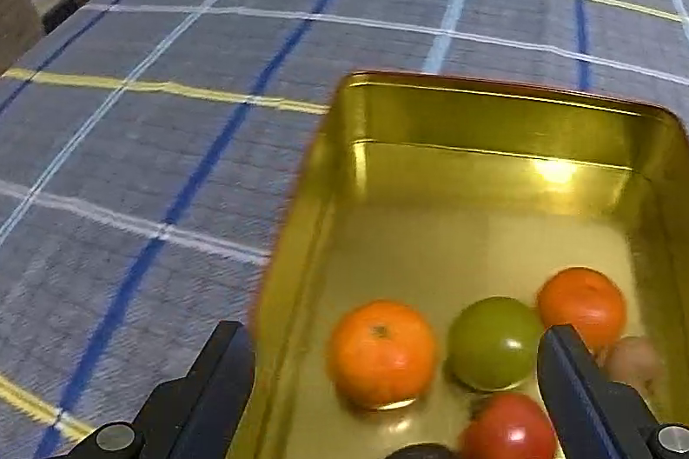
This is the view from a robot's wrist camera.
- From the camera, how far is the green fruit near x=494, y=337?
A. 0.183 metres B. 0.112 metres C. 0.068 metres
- A
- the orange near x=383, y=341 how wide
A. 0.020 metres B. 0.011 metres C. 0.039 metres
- C
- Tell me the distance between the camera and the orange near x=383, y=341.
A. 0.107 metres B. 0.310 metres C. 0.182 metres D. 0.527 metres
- C
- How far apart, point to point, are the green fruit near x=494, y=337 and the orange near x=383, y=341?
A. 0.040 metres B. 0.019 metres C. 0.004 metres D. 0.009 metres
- A
